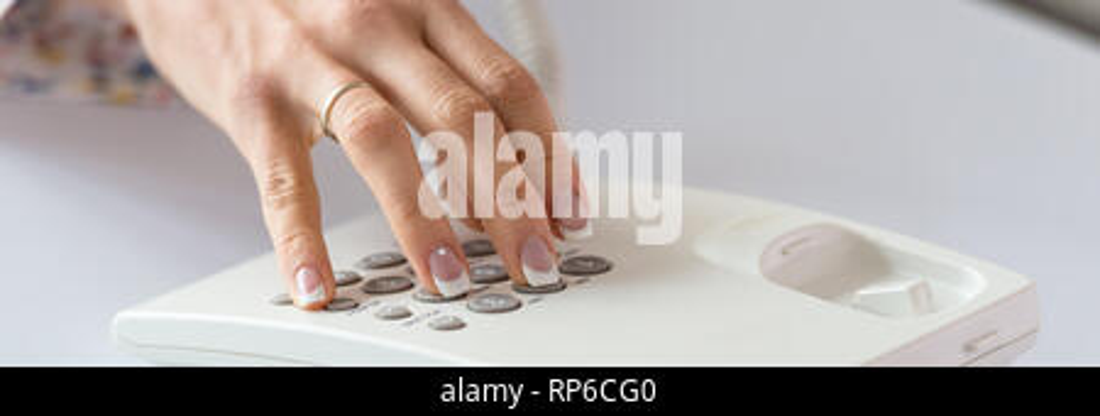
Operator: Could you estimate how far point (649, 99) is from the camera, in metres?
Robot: 0.681 m
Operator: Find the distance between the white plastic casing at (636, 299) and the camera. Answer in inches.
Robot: 19.5 in
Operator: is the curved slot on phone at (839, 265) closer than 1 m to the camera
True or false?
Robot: True
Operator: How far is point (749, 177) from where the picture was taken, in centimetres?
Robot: 63.4 cm
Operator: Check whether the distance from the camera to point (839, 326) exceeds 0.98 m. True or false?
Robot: False
